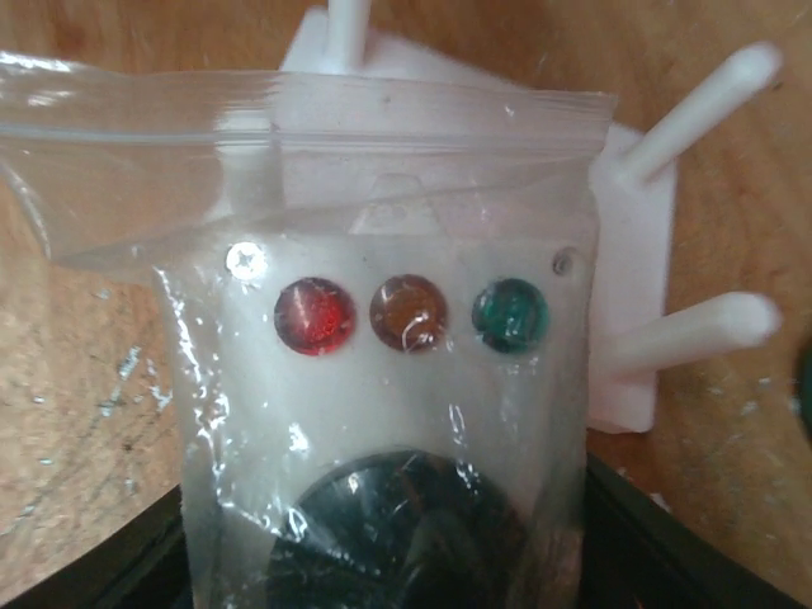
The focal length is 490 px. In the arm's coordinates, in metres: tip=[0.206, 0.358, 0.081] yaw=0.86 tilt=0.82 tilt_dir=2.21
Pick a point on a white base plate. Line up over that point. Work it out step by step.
White base plate: at (636, 212)
Where the gripper would land: (363, 471)
Offset right in the picture ≈ 0.100 m
Offset up in the picture ≈ 0.094 m
Picture right, in the arm's axes = (cos(yaw), sin(yaw)) = (cos(0.86), sin(0.86)) = (0.652, 0.758)
Picture up, in the arm's axes = (-sin(yaw), cos(yaw)) = (-0.758, 0.652)
Move = offset right × picture right + offset up × picture up = 0.100 × (0.652, 0.758) + 0.094 × (-0.758, 0.652) = (-0.006, 0.137) m
New position = tip + move = (0.206, 0.358) + (-0.006, 0.137) = (0.200, 0.495) m
Distance to move = √((-0.006)² + 0.137²) = 0.137 m
Lined up already (within 0.02 m)? 0.137 ≥ 0.02, so no
